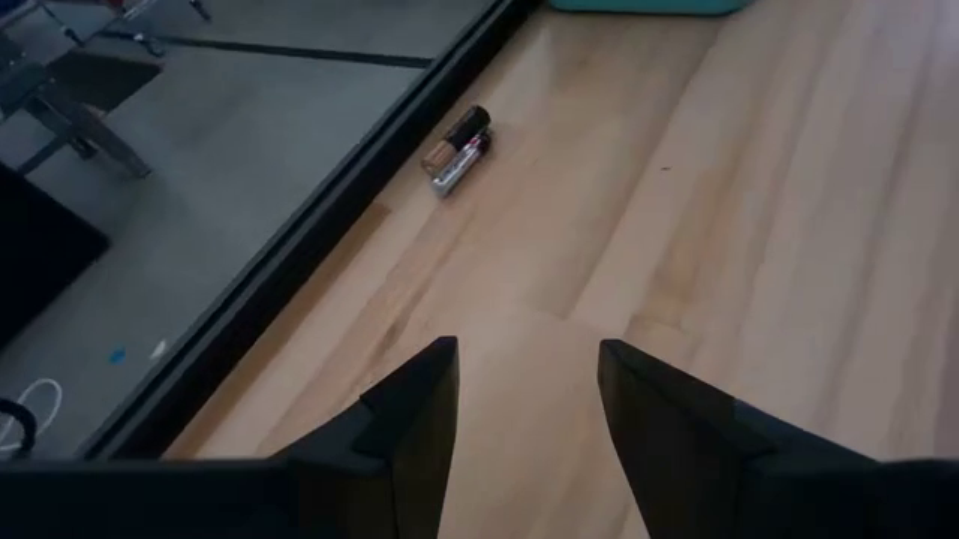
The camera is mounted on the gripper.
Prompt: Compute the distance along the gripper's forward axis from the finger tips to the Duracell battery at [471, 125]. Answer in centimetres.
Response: 17.8 centimeters

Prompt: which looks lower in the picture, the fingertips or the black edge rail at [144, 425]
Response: The black edge rail at [144, 425]

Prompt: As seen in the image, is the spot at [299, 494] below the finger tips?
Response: Yes

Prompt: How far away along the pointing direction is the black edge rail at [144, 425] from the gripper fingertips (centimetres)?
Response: 7.0 centimeters

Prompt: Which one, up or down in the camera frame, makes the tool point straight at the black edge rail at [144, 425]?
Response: Down

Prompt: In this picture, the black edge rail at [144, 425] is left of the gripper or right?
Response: Left

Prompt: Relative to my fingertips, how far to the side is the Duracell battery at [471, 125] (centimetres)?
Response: 1.7 centimeters left

